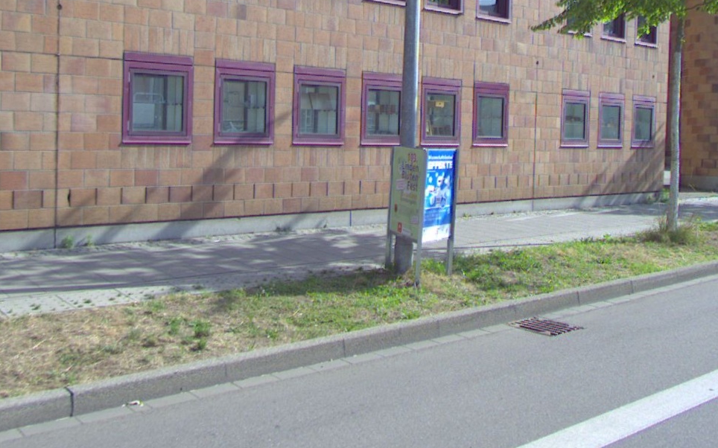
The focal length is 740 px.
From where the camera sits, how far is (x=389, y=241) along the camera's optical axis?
774 cm

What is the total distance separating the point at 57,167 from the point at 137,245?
119cm

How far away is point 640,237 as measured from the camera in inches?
415

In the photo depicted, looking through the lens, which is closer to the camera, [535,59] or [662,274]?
[662,274]

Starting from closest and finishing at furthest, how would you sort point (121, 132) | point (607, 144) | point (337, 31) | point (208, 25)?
point (121, 132)
point (208, 25)
point (337, 31)
point (607, 144)

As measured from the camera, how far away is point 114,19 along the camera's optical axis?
793 cm

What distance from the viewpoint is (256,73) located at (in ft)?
30.3

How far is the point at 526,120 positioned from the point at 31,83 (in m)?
8.36

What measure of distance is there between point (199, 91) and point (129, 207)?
1585 millimetres

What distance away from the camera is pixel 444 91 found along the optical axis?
11.9m

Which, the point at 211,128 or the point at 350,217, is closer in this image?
the point at 211,128

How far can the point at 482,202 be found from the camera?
12.4 metres

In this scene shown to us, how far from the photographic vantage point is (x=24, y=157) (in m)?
7.52

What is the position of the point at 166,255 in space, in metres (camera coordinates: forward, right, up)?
(7.62, -2.00, -0.32)

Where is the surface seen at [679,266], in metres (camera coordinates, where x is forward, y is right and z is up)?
(8.86, 3.62, -0.45)

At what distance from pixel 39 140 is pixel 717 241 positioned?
897 cm

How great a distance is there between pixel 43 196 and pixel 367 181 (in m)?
4.59

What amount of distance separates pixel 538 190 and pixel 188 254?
751 centimetres

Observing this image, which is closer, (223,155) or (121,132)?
(121,132)

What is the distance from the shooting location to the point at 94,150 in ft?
26.2

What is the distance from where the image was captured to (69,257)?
7.31m

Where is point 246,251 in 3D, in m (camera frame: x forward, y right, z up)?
(7.99, -1.22, -0.29)

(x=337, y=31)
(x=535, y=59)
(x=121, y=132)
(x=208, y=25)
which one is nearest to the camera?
(x=121, y=132)
